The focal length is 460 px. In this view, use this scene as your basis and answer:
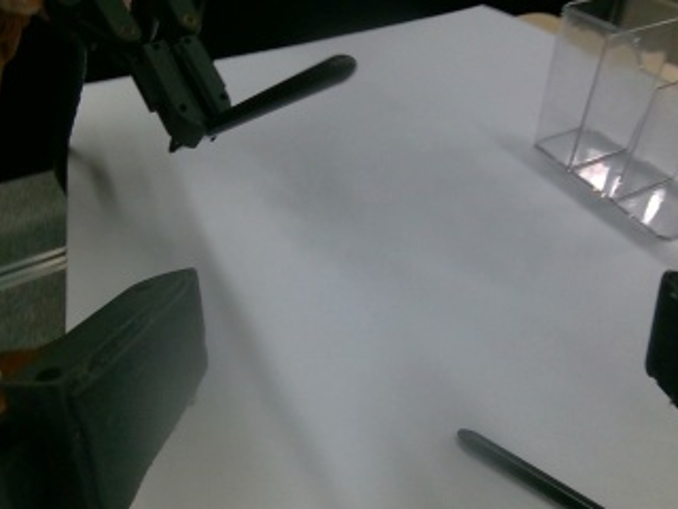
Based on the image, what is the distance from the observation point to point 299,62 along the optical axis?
0.490 m

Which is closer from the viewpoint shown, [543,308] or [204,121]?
[204,121]

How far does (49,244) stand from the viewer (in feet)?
4.614

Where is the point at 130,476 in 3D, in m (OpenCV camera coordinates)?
(-0.030, 0.032, 0.069)

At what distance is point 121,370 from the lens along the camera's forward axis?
66 millimetres

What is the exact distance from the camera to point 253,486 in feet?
0.615

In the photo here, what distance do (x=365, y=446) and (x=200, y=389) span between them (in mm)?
83

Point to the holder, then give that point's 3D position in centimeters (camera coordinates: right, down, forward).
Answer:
[657,117], at (17.5, -7.5, 23.5)

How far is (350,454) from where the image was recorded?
0.192 metres

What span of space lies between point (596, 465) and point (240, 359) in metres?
0.165

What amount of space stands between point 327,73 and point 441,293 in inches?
6.06

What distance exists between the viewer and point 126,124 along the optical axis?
0.423 m

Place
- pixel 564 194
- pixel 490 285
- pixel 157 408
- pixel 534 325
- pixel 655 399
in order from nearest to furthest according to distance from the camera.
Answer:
1. pixel 157 408
2. pixel 655 399
3. pixel 534 325
4. pixel 490 285
5. pixel 564 194

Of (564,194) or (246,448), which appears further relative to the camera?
(564,194)

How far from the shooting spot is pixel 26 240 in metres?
1.424

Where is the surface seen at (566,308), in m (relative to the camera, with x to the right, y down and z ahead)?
(0.120, 0.028, 0.231)

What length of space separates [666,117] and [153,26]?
256mm

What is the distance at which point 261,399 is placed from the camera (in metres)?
0.215
